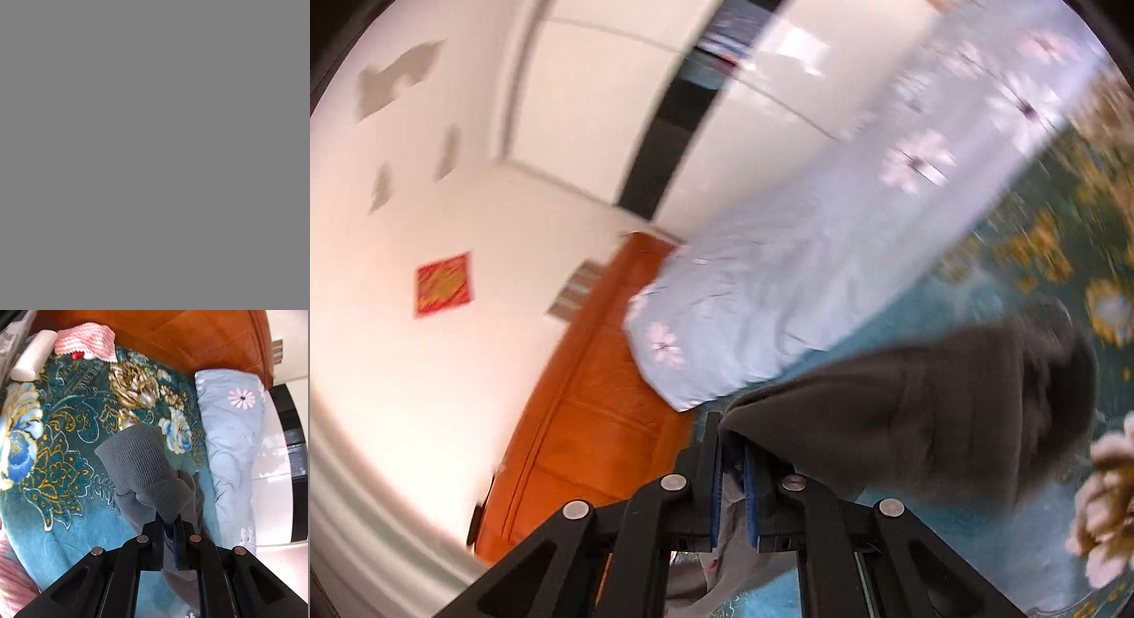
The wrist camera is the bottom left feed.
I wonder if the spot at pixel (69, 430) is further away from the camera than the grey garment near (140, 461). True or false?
True
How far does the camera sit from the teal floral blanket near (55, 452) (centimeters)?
Approx. 23.2 cm
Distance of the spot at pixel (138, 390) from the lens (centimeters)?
Approx. 43.2 cm
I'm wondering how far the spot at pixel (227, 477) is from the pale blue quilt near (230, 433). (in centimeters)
Approx. 22.2 cm
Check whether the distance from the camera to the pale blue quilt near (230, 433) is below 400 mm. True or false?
False
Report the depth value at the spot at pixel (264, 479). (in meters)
Approx. 1.352 m
